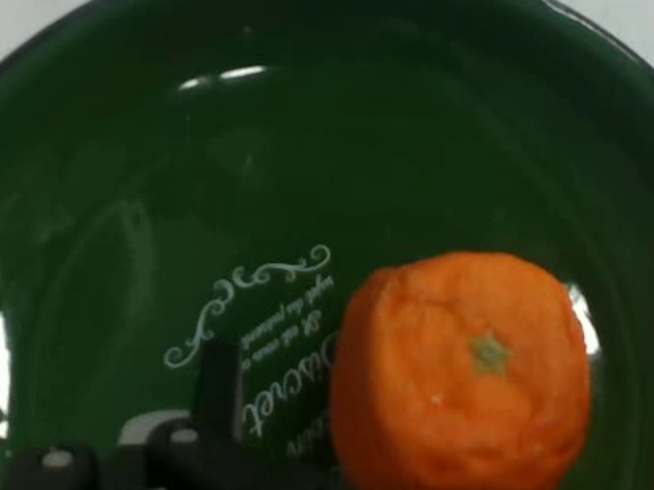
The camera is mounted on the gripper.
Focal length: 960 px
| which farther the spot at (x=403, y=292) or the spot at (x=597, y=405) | The spot at (x=597, y=405) |
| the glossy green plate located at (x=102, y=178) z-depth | 259 millimetres |
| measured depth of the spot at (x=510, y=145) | 266 millimetres |
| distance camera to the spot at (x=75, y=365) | 247 millimetres |
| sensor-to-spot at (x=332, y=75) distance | 273 millimetres |
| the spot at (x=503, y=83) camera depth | 265 millimetres |
